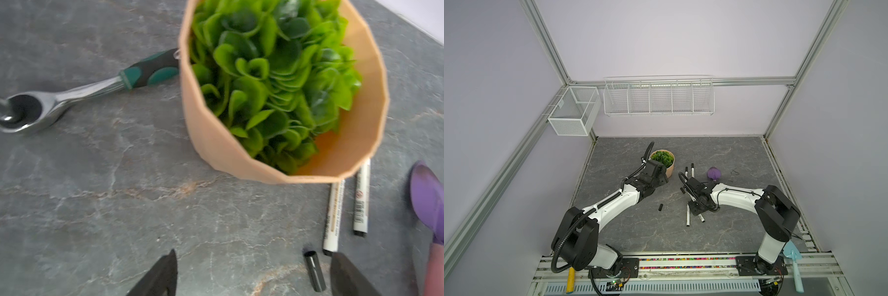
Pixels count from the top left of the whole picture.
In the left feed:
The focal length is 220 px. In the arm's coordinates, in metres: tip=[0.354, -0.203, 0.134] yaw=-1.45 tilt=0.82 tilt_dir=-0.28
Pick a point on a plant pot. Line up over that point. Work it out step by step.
Plant pot: at (219, 140)
Spot straight below the gripper: (196, 237)
Gap right in the picture ≈ -0.011 m, after correcting for the viewing angle (in raw pixels, the point is right of the landing spot)
Gap up in the picture ≈ 0.055 m
Picture right, in the arm's axes = (cos(yaw), sin(yaw)) = (cos(-1.45), sin(-1.45)) = (0.121, -0.993)
Picture up, in the arm's axes = (-sin(yaw), cos(yaw)) = (0.993, 0.121)
Move = gap right · picture right + gap up · picture up = -0.011 · (0.121, -0.993) + 0.055 · (0.993, 0.121) = (0.053, 0.018) m
Goal = tip + move = (0.354, -0.203) + (0.053, 0.018) = (0.407, -0.185) m
Distance to move = √(0.053² + 0.018²) = 0.056 m
Lined up before the move (within 0.02 m)? 0.056 ≥ 0.02, so no
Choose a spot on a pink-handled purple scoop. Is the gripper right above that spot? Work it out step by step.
Pink-handled purple scoop: at (433, 204)
Spot straight below the gripper: (196, 237)
Gap right in the picture ≈ 0.305 m
Gap up in the picture ≈ 0.026 m
Picture right, in the arm's axes = (cos(yaw), sin(yaw)) = (cos(-1.45), sin(-1.45)) = (0.121, -0.993)
Picture up, in the arm's axes = (-sin(yaw), cos(yaw)) = (0.993, 0.121)
Move = gap right · picture right + gap up · picture up = 0.305 · (0.121, -0.993) + 0.026 · (0.993, 0.121) = (0.063, -0.300) m
Goal = tip + move = (0.354, -0.203) + (0.063, -0.300) = (0.417, -0.503) m
Distance to move = √(0.063² + (-0.300)²) = 0.307 m
Lined up (within 0.02 m)? 0.307 ≥ 0.02, so no
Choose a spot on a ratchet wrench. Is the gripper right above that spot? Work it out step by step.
Ratchet wrench: at (32, 109)
Spot straight below the gripper: (196, 237)
Gap right in the picture ≈ -0.129 m
Gap up in the picture ≈ 0.092 m
Picture right, in the arm's axes = (cos(yaw), sin(yaw)) = (cos(-1.45), sin(-1.45)) = (0.121, -0.993)
Picture up, in the arm's axes = (-sin(yaw), cos(yaw)) = (0.993, 0.121)
Move = gap right · picture right + gap up · picture up = -0.129 · (0.121, -0.993) + 0.092 · (0.993, 0.121) = (0.076, 0.139) m
Goal = tip + move = (0.354, -0.203) + (0.076, 0.139) = (0.430, -0.064) m
Distance to move = √(0.076² + 0.139²) = 0.158 m
Lined up (within 0.02 m)? 0.158 ≥ 0.02, so no
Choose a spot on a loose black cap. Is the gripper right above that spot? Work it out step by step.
Loose black cap: at (314, 270)
Spot straight below the gripper: (196, 237)
Gap right in the picture ≈ 0.124 m
Gap up in the picture ≈ -0.036 m
Picture right, in the arm's axes = (cos(yaw), sin(yaw)) = (cos(-1.45), sin(-1.45)) = (0.121, -0.993)
Picture up, in the arm's axes = (-sin(yaw), cos(yaw)) = (0.993, 0.121)
Move = gap right · picture right + gap up · picture up = 0.124 · (0.121, -0.993) + (-0.036) · (0.993, 0.121) = (-0.021, -0.127) m
Goal = tip + move = (0.354, -0.203) + (-0.021, -0.127) = (0.333, -0.330) m
Distance to move = √((-0.021)² + (-0.127)²) = 0.129 m
Lined up (within 0.02 m)? 0.129 ≥ 0.02, so no
